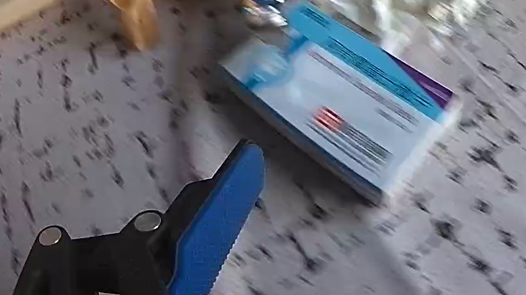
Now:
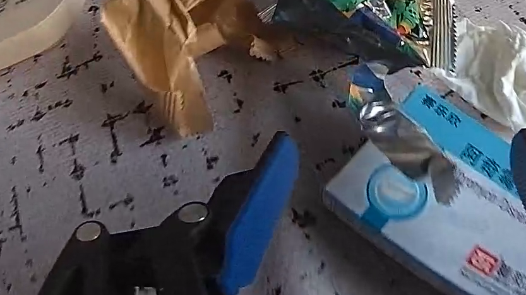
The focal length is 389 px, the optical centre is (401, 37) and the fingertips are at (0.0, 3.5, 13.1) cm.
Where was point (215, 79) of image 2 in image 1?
[167, 13]
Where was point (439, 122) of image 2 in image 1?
[310, 23]
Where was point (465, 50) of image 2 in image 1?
out of view
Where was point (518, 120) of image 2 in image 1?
[385, 28]
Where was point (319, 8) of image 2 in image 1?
out of view
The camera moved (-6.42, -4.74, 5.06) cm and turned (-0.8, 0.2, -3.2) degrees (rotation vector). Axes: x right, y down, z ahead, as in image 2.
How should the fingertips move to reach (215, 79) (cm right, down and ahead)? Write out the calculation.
Same point in image 1: (167, 13)
Lens distortion: too large to triangulate
Estimated depth: about 17.2 cm
Right of the camera: about -8.9 cm
Down from the camera: about 2.0 cm
Offset = (right, down, depth) - fingertips = (-8.9, 2.0, 17.2) - (0.0, 3.5, 13.1) = (-8.9, -1.5, 4.1) cm
If I closed now, would that point be between the fingertips? no
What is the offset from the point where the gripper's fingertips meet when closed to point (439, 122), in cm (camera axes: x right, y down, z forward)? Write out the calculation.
Same point in image 1: (310, 23)
Lens distortion: small
Without the rotation = (310, 23) rotated by (0.8, -0.2, 3.2) degrees = (310, 12)
Disparity in x = 310 - 439 = -129 px
Pixels from centre = 310 - 401 = -91 px
Depth = (focal length * move right - pixels from centre * move ahead) / disparity = (389 * (-6.42) - (-91) * 5.06) / (-129) = (-2497.38 - (-460.46)) / (-129) = -2036.92 / (-129) = 15.8 cm
Right of the camera = (x - centre x) * depth / focal length = (439 - 401) * 15.8 / 389 = 1.5 cm
Down from the camera = (y - centre y) * depth / focal length = (122 - 37) * 15.8 / 389 = 3.5 cm
Offset = (right, down, depth) - fingertips = (1.5, 3.5, 15.8) - (0.0, 3.5, 13.1) = (1.5, 0.0, 2.7) cm
If I closed now, would that point be between the fingertips? no
